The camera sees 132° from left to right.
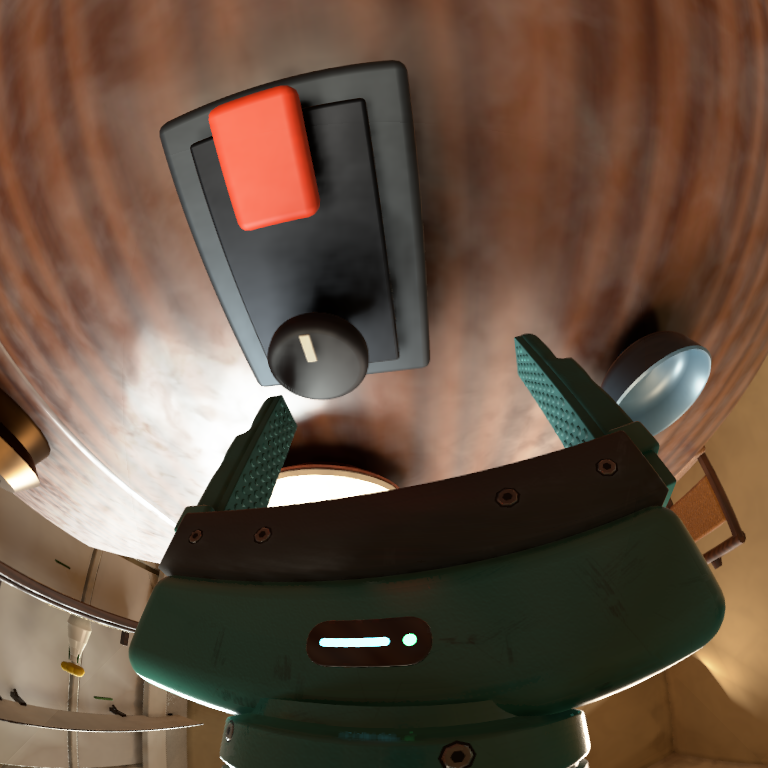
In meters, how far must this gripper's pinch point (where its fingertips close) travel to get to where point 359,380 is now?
0.02

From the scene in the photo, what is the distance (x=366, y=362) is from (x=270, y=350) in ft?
0.13

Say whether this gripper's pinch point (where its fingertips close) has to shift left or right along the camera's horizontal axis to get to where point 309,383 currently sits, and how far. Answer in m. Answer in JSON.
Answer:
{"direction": "left", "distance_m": 0.038}

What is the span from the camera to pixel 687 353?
0.617 ft

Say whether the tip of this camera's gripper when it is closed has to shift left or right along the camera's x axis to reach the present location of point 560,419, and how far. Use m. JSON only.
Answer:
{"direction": "right", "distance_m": 0.052}

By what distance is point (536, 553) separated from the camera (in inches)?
1.73

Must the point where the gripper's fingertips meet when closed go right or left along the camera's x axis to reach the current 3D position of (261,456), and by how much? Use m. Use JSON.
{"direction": "left", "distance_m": 0.056}

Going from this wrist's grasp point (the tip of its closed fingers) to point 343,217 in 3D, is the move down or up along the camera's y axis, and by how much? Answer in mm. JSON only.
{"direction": "up", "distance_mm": 63}

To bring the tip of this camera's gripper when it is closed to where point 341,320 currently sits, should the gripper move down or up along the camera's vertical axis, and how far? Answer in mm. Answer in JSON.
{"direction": "up", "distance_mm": 24}

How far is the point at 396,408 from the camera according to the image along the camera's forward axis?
0.799ft

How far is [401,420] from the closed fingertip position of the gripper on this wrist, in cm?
10.5

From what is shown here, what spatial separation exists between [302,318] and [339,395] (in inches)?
1.53

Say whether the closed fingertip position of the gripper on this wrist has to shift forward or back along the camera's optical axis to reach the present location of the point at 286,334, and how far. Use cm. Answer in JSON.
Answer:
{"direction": "back", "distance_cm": 3.3}

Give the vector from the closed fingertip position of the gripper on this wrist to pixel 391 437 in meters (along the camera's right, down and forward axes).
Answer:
(-0.001, 0.043, 0.116)

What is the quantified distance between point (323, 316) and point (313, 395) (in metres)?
0.04

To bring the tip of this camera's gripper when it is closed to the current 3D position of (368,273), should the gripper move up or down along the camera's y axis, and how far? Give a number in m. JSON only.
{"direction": "up", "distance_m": 0.046}

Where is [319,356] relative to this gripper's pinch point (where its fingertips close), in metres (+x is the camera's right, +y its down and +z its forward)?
(-0.032, -0.011, -0.026)

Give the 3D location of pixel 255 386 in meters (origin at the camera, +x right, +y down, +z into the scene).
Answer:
(-0.090, 0.002, 0.221)

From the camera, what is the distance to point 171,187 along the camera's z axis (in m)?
0.12

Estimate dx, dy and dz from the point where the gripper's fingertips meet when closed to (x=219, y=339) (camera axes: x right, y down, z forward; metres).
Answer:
(-0.110, -0.028, 0.038)
